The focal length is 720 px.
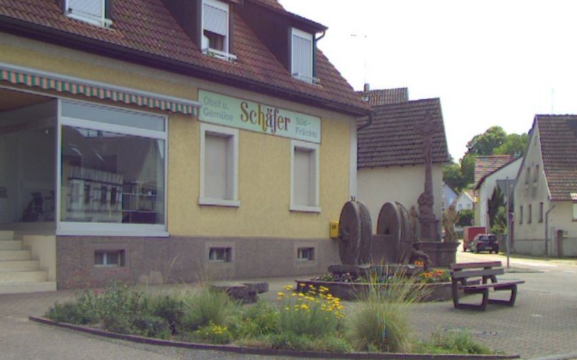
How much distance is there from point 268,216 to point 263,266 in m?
1.27

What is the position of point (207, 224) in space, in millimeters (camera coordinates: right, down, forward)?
(-1941, 1017, 16839)

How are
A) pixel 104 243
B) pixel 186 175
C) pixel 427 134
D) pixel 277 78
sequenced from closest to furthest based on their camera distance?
pixel 104 243 < pixel 186 175 < pixel 277 78 < pixel 427 134

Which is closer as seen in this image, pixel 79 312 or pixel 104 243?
pixel 79 312

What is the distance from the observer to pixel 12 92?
13.3 metres

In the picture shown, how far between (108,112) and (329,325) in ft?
30.1

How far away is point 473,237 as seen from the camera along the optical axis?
2278 inches

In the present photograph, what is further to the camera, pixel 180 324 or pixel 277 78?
pixel 277 78

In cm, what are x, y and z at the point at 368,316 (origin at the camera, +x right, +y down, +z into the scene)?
(92, 156, 862)

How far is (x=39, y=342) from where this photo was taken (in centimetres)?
775

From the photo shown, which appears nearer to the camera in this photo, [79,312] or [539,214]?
[79,312]

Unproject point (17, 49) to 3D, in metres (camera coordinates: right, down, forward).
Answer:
(-5.02, -2.33, 12.94)

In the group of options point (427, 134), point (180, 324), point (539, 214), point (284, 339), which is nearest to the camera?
point (284, 339)

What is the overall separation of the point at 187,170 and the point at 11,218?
4711 millimetres

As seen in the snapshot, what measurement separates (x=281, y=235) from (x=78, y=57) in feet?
24.3

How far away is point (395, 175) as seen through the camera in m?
30.5

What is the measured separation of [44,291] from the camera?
12.3 metres

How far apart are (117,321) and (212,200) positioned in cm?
838

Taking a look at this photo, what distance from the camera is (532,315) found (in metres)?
11.7

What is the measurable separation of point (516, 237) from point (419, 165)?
92.4 ft

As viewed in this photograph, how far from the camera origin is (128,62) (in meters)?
15.0

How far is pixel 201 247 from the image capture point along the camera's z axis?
16.5m

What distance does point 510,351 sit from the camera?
8.39 meters
